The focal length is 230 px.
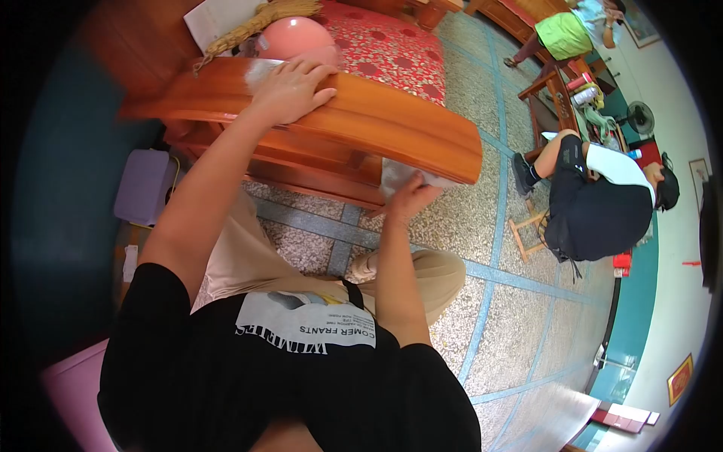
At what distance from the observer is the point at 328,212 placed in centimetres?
89.0

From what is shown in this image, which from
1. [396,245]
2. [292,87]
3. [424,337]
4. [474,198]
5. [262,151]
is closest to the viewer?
[292,87]

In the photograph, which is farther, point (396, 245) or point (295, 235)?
point (295, 235)

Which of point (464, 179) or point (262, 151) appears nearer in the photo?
point (464, 179)

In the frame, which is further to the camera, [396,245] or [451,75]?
[451,75]

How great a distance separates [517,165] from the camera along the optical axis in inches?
43.01

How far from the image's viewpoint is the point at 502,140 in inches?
44.55

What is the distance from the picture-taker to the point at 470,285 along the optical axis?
3.318ft

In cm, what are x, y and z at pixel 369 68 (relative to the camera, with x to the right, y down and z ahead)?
(1.5, -45.6, 51.8)

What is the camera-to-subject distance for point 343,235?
0.898 m

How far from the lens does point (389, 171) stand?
460 mm

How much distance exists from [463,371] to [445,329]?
299mm

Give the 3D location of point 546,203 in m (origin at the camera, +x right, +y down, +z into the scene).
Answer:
(1.261, -0.209, 1.230)

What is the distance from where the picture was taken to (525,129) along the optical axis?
3.969 feet

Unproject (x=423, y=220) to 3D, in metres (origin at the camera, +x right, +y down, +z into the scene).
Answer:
(0.256, -0.060, 0.977)

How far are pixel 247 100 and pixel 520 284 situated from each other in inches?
56.95

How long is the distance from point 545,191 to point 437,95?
1.237 meters

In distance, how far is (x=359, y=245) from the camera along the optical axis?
91.1 cm

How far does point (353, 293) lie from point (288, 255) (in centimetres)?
46.2

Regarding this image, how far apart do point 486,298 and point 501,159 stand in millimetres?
784

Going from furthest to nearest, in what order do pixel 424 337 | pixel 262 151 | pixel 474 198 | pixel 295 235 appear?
pixel 474 198 > pixel 295 235 > pixel 262 151 > pixel 424 337

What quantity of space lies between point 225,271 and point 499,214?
4.052ft

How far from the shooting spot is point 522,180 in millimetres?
1079
